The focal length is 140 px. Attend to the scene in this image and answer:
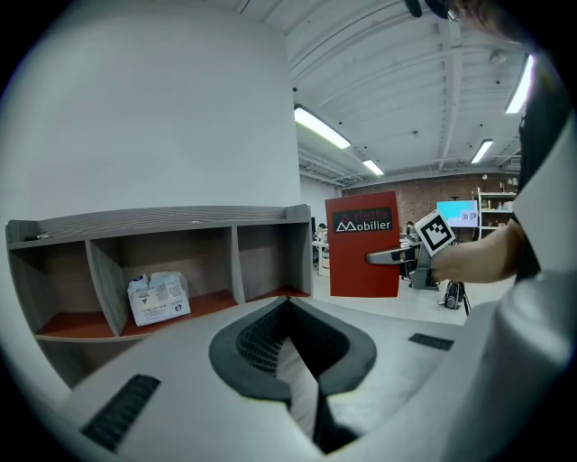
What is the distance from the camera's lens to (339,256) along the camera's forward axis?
1.057ft

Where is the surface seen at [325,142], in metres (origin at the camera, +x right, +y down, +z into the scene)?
(0.796, -1.900, 2.545)

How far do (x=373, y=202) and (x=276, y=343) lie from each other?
33.0cm

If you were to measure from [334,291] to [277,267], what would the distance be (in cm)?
26.4

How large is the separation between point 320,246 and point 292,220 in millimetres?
2747

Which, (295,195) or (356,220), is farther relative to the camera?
(295,195)

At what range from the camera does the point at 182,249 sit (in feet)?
1.071

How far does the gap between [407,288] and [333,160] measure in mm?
3504

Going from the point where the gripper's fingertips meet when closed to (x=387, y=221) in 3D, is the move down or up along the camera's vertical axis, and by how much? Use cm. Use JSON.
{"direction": "up", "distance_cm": 7.7}

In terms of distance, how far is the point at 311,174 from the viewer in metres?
4.069

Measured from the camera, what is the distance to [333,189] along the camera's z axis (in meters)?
4.925

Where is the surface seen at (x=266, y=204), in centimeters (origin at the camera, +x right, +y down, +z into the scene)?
(-8.3, -10.1, 50.2)

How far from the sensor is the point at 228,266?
1.170ft

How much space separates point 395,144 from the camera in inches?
92.68

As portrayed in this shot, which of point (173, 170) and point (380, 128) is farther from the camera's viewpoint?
point (380, 128)

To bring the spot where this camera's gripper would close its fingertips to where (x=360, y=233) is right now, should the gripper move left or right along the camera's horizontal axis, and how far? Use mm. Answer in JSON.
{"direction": "right", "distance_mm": 164}

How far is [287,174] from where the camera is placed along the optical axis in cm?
56.2

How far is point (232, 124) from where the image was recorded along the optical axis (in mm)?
393

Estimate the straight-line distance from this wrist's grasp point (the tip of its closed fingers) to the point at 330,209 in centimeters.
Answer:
26.4

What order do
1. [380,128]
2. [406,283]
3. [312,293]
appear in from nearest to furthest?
[312,293], [380,128], [406,283]

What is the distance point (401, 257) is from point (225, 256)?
436 millimetres

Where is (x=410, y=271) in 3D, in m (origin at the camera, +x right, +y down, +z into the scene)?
(0.273, 0.089, 0.238)

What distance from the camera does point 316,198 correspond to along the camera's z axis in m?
4.590

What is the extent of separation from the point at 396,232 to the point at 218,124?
0.617 metres

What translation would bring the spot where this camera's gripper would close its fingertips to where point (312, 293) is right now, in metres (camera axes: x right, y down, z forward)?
(0.081, 0.179, 0.367)

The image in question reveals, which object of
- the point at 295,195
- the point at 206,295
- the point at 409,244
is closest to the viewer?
the point at 409,244

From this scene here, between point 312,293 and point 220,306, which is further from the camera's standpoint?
point 312,293
